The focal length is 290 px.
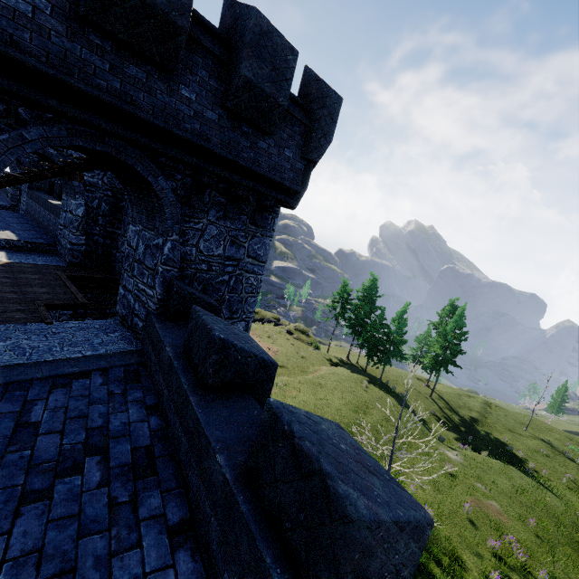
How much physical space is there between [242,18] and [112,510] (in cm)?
834

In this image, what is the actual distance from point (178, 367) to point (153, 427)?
42.5 inches

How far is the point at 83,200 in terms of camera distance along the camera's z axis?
11680 mm

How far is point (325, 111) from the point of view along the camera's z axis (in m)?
7.97

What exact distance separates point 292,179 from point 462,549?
820 inches

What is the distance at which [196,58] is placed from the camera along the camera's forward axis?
18.0 feet

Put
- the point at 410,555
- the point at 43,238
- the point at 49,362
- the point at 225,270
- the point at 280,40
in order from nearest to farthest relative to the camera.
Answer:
the point at 410,555 < the point at 49,362 < the point at 280,40 < the point at 225,270 < the point at 43,238

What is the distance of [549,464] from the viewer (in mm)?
30703

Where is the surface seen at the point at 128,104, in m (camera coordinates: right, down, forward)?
(-2.75, -3.16, 4.95)

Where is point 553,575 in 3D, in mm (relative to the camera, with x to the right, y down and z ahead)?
(14269, 15493, 15664)

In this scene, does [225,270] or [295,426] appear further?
[225,270]

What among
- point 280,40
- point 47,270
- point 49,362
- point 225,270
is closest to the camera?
point 49,362

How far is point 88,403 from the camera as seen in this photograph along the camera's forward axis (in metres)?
4.93

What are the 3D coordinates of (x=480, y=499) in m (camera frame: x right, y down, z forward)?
(13.09, 14.40, 19.81)

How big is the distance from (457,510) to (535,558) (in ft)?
13.8

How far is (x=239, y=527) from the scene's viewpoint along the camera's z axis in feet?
8.78

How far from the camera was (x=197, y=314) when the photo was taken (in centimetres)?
488

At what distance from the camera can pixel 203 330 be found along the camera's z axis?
4578mm

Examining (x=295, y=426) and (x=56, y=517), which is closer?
(x=295, y=426)

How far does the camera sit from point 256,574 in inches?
94.1

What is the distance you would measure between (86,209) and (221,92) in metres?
9.20

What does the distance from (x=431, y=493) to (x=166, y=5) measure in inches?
1011

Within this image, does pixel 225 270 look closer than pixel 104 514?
No
